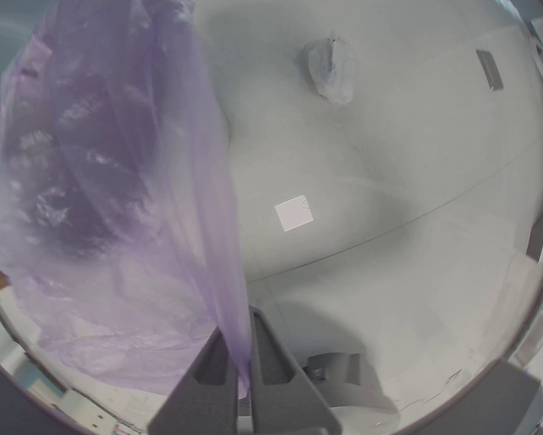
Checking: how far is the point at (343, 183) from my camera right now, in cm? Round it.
32 centimetres

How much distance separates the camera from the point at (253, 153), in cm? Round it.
30 centimetres

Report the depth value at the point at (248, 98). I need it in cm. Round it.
27 centimetres

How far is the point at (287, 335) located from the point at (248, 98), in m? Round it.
0.52 metres

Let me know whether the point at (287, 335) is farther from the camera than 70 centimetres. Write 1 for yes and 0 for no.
0

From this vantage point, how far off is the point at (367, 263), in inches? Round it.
14 inches

